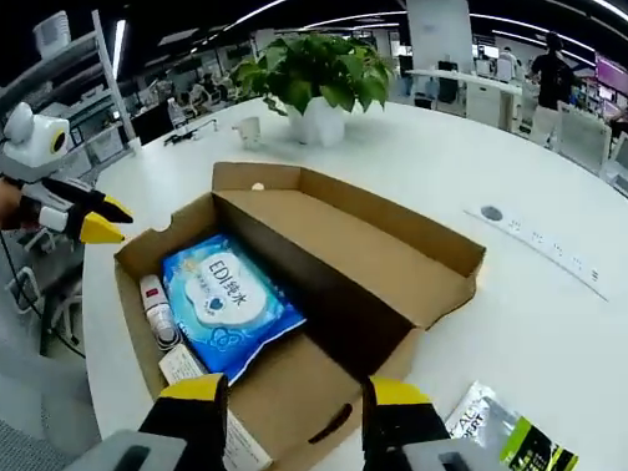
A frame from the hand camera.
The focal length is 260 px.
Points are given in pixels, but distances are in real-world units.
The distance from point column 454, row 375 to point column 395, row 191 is 311 millimetres.
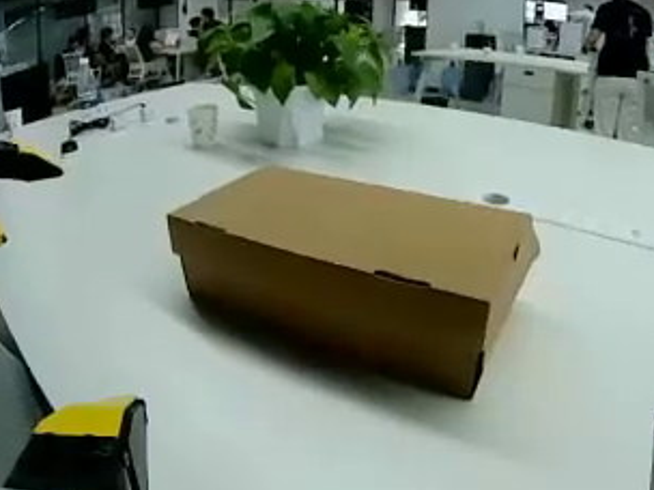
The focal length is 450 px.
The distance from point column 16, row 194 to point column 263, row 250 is 697 millimetres.
